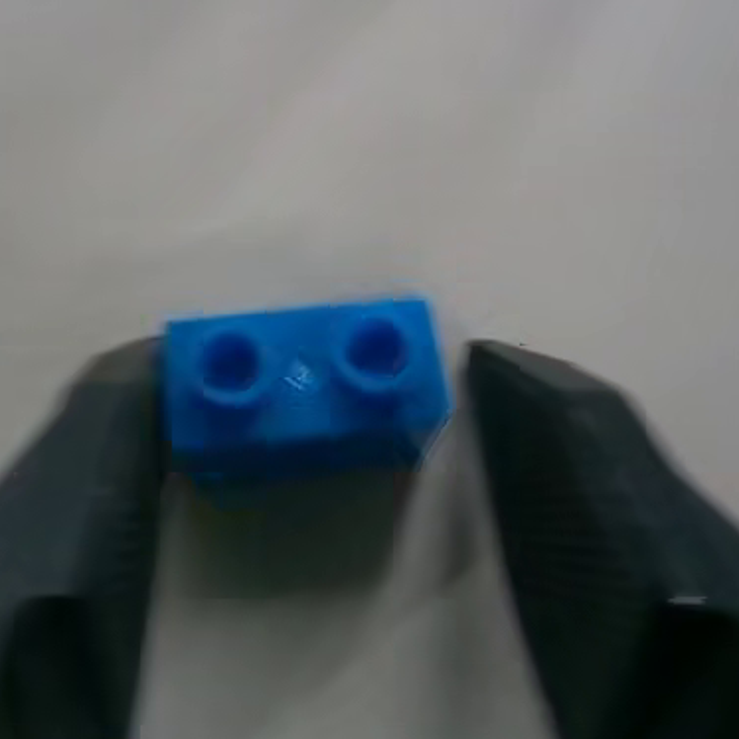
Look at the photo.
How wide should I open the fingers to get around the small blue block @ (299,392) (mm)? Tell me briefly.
Close to 21 millimetres.

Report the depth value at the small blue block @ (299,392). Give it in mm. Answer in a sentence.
Its depth is about 90 millimetres.

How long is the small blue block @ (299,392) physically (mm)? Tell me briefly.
32 millimetres or so.

